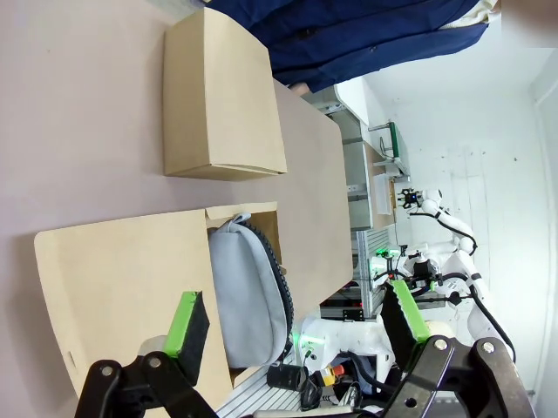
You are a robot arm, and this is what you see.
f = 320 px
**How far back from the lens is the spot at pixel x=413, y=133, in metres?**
3.271 metres.

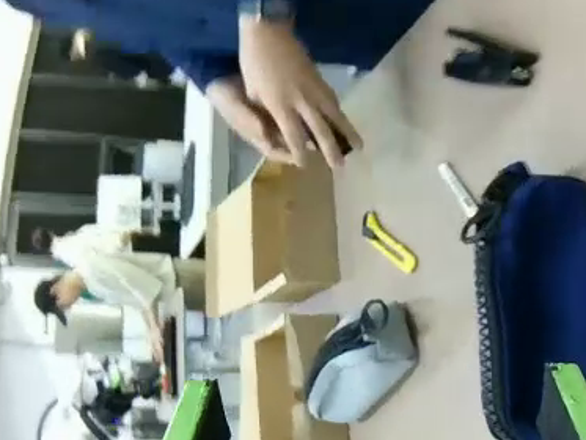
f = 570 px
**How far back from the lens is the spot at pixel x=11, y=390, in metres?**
5.366 metres.

